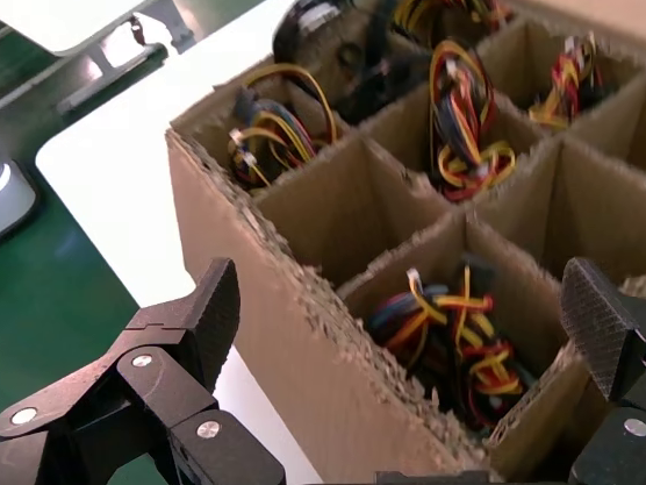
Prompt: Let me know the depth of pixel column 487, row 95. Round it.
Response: 30 cm

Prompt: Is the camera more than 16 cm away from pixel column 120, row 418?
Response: no

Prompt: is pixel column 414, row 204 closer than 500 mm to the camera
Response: yes

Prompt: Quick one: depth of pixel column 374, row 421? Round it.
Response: 23 cm

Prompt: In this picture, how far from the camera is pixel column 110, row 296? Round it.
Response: 159 cm

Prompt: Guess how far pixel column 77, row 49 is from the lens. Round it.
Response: 112 cm

